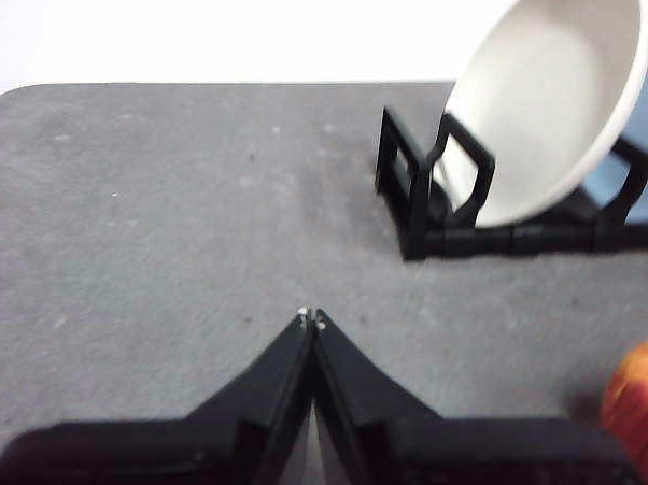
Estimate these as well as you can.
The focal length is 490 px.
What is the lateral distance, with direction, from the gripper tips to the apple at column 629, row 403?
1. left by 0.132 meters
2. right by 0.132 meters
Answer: 2. right by 0.132 meters
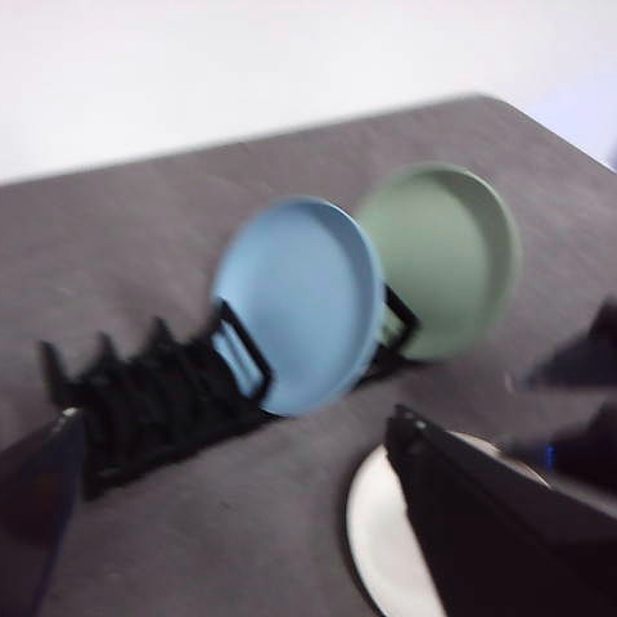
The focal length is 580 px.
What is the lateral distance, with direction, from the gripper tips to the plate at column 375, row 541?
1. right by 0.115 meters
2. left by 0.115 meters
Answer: 1. right by 0.115 meters
